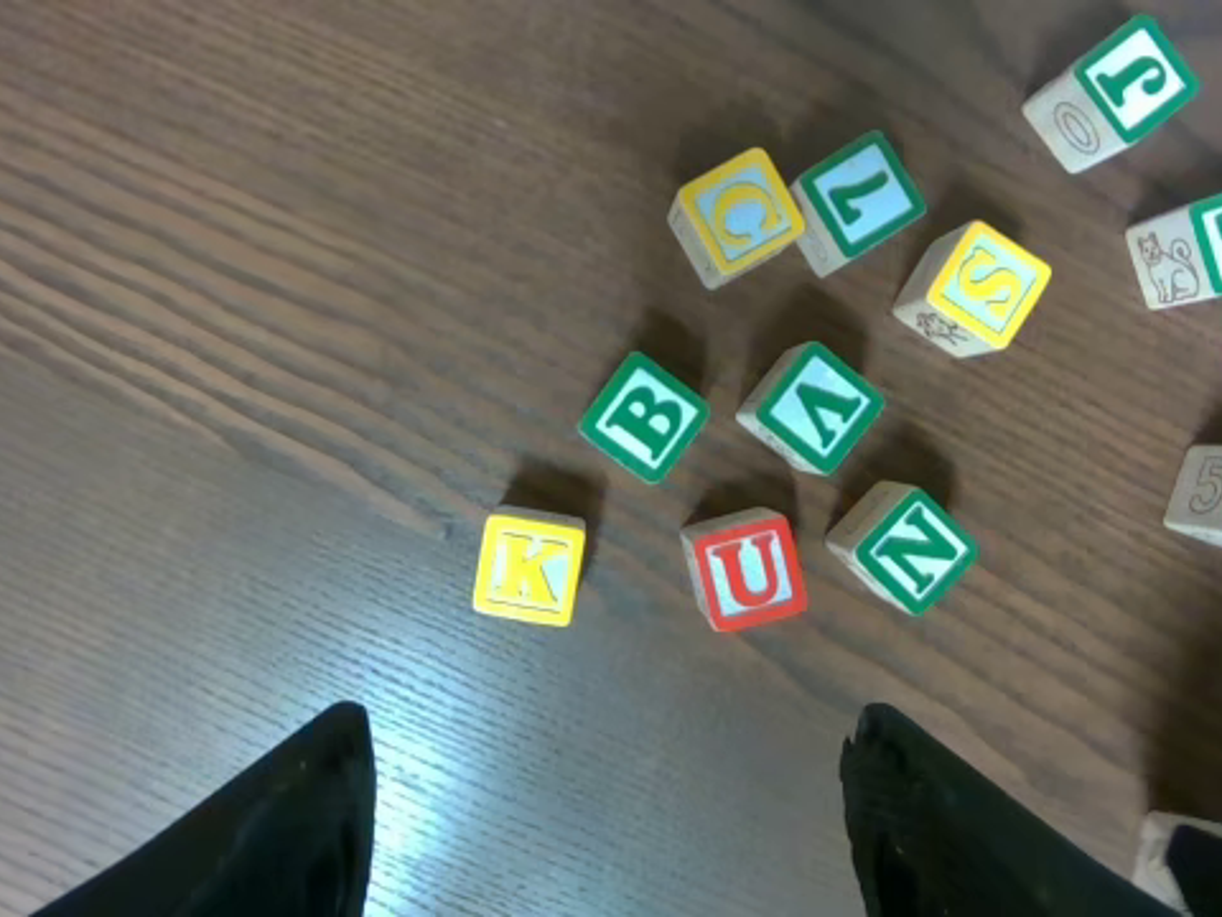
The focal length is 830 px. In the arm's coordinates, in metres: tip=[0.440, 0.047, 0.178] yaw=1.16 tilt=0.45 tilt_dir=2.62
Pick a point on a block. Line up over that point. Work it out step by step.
Block: pixel (737, 217)
Spot straight below the gripper: (573, 568)
Offset right in the picture ≈ 0.048 m
Offset up in the picture ≈ 0.106 m
Picture right, in the arm's axes = (cos(yaw), sin(yaw)) = (cos(1.16), sin(1.16)) = (0.399, 0.917)
Picture up, in the arm's axes = (-sin(yaw), cos(yaw)) = (-0.917, 0.399)
Move = offset right * picture right + offset up * picture up = 0.048 * (0.399, 0.917) + 0.106 * (-0.917, 0.399) = (-0.078, 0.086) m
New position = tip + move = (0.440, 0.047) + (-0.078, 0.086) = (0.362, 0.133) m
Length of the move = sqrt((-0.078)^2 + 0.086^2) = 0.116 m
Lined up before moving (within 0.02 m)? 0.116 >= 0.02, so no
